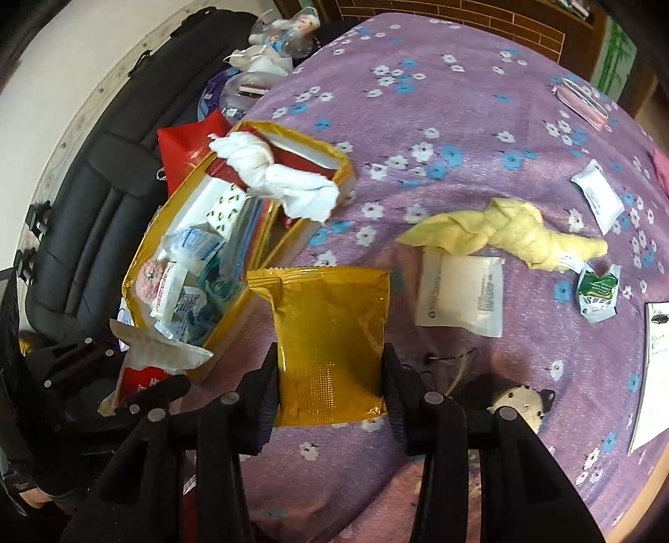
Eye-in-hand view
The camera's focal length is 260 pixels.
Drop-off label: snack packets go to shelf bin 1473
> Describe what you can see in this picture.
A two-jawed gripper is held over a table with a purple flowered cloth, where small packets, a knotted cloth and a filled box are spread out beside a black padded chair.
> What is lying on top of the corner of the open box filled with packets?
A knotted white cloth
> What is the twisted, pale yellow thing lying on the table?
It is a piece of yellow cloth tied in a knot.
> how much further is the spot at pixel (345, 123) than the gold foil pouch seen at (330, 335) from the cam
6.8 inches
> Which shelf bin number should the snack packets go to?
Bin 1473
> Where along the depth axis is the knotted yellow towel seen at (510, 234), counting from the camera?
6.4 inches
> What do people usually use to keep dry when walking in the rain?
An umbrella or a raincoat
